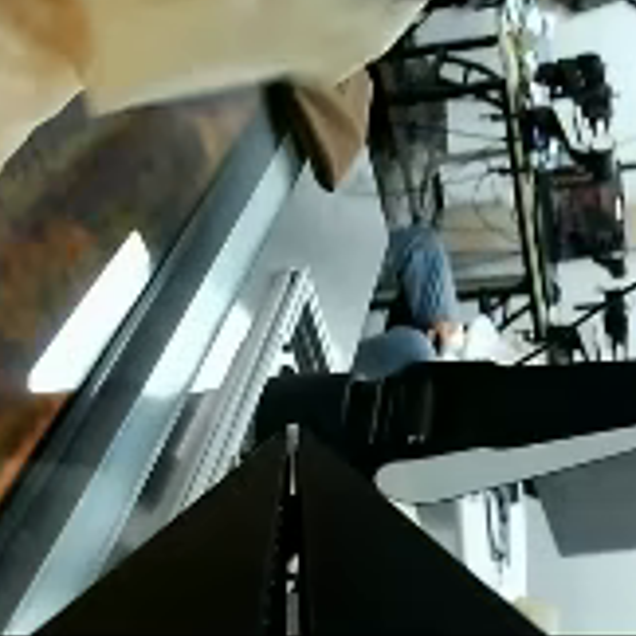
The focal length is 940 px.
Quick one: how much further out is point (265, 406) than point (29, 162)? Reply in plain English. My estimate is 21.3cm.
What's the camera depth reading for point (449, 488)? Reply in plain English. The depth is 67.4cm.
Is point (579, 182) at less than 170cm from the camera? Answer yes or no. no
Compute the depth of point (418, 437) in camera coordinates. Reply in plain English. That's 66.7cm.
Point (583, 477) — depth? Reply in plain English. 166.7cm.
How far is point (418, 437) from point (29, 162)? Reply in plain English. approx 32.7cm
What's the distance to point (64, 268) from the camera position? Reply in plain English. Maybe 52.5cm.
